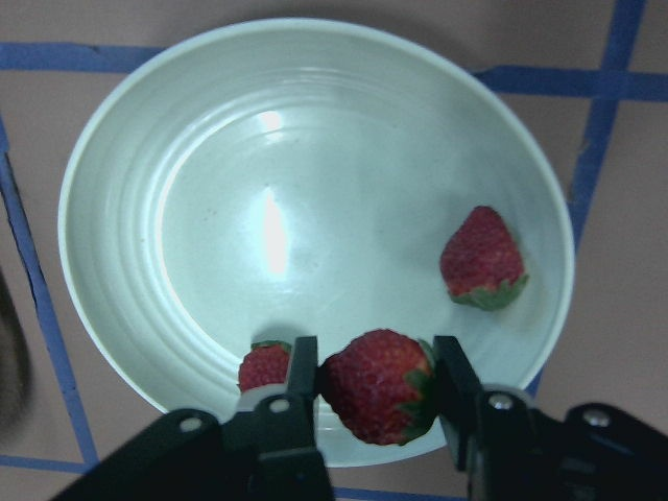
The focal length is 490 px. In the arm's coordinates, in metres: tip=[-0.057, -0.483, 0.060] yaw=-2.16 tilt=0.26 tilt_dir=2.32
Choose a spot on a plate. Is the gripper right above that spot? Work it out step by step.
Plate: pixel (272, 183)
Spot straight below the gripper: (377, 366)
Gap right in the image: about -0.042 m
Gap up in the image: about 0.044 m
Image right, in the arm's axes = (cos(yaw), sin(yaw)) = (cos(-2.16), sin(-2.16)) = (-0.556, -0.831)
Image up, in the arm's axes = (-sin(yaw), cos(yaw)) = (0.831, -0.556)
Move = gap right * image right + gap up * image up = -0.042 * (-0.556, -0.831) + 0.044 * (0.831, -0.556) = (0.060, 0.010) m
Goal = tip + move = (-0.057, -0.483) + (0.060, 0.010) = (0.003, -0.473) m
Distance to move = sqrt(0.060^2 + 0.010^2) = 0.061 m
Lined up (within 0.02 m)? 0.061 >= 0.02, so no
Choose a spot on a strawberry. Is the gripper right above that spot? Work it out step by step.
Strawberry: pixel (483, 273)
Spot straight below the gripper: (377, 366)
Gap right in the image: about 0.037 m
Gap up in the image: about 0.018 m
Image right, in the arm's axes = (cos(yaw), sin(yaw)) = (cos(-2.16), sin(-2.16)) = (-0.556, -0.831)
Image up, in the arm's axes = (-sin(yaw), cos(yaw)) = (0.831, -0.556)
Move = gap right * image right + gap up * image up = 0.037 * (-0.556, -0.831) + 0.018 * (0.831, -0.556) = (-0.006, -0.041) m
Goal = tip + move = (-0.057, -0.483) + (-0.006, -0.041) = (-0.063, -0.524) m
Distance to move = sqrt((-0.006)^2 + (-0.041)^2) = 0.041 m
Lined up (within 0.02 m)? 0.041 >= 0.02, so no
